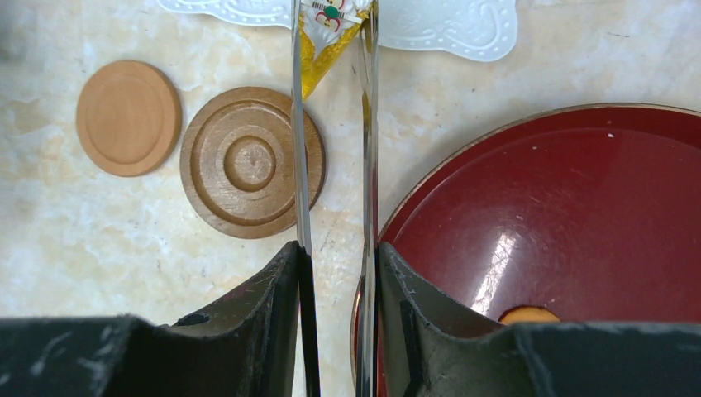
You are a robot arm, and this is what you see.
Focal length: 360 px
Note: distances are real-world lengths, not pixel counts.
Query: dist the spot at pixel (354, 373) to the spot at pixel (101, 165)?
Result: I'd say 10.0 in.
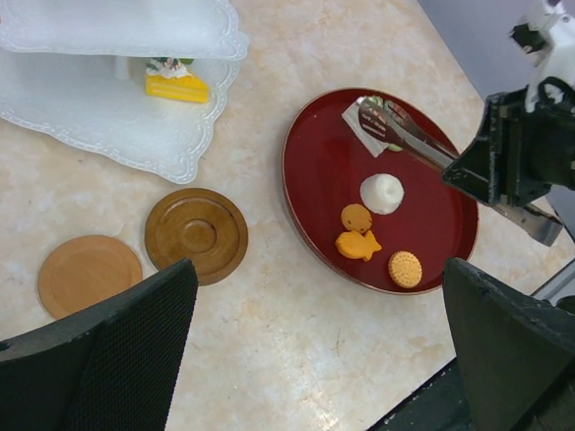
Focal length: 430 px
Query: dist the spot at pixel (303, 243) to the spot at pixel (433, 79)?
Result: I'd say 16.0 in.
